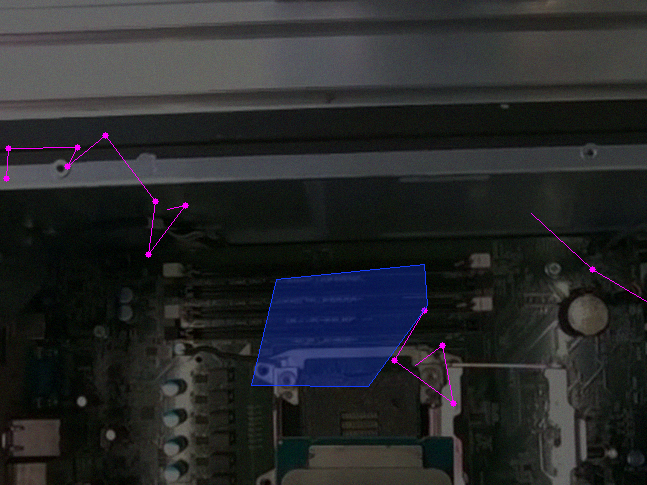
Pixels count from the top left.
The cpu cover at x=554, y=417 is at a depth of 269 millimeters.
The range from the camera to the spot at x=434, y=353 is 293 millimeters.
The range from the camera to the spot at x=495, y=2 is 345 millimeters.
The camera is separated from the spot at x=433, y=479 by 145 millimeters.
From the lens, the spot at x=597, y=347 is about 294 millimeters away.
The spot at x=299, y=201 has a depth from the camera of 231 millimeters.
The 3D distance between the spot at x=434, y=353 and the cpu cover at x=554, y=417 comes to 62 millimeters.
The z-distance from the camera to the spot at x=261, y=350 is 298 millimeters.
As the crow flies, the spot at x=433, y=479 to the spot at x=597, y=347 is 185 millimeters.
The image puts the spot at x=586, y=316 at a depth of 291 millimeters.
